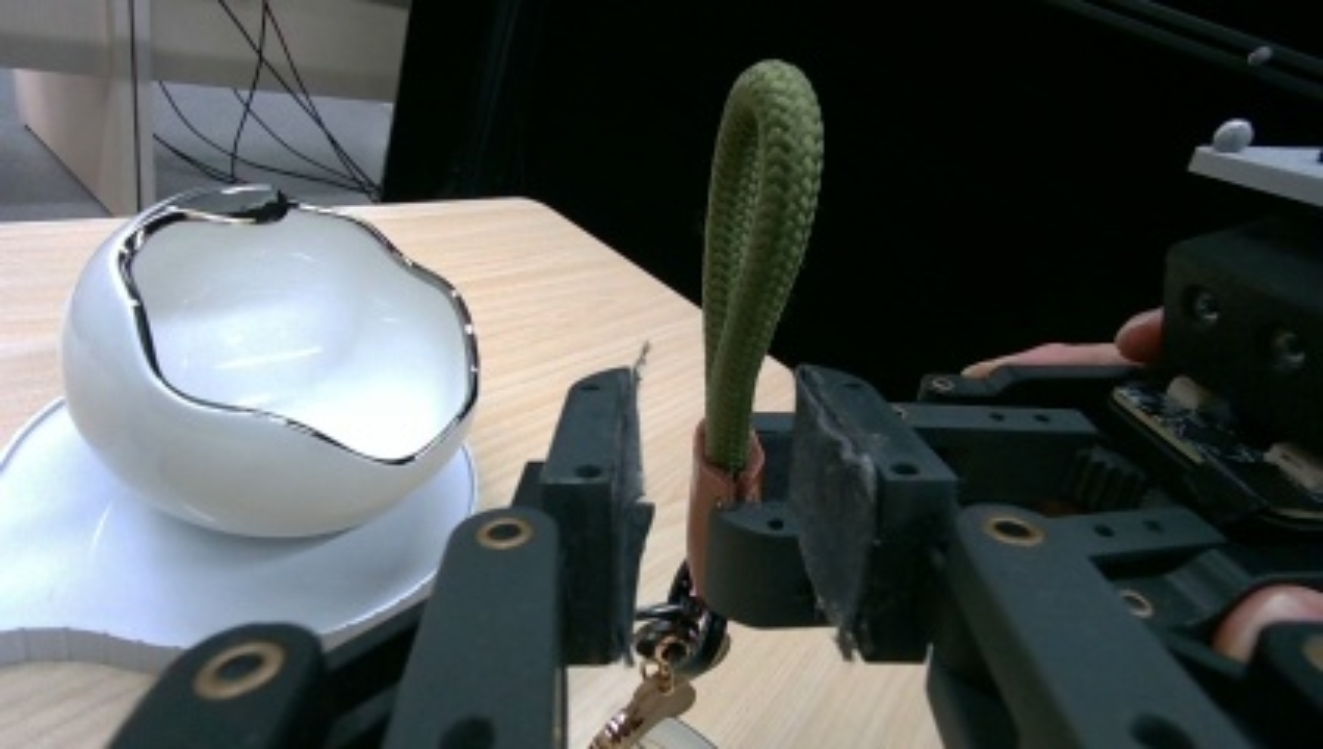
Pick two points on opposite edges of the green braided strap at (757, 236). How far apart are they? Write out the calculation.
Real size ≈ 6.5 cm
Endpoints: (724, 465), (782, 64)
Apparent size = √((782 - 724)² + (465 - 64)²) = 405 px
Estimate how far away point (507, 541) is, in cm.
6.9
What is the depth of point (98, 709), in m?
0.200
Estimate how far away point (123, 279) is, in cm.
19.4
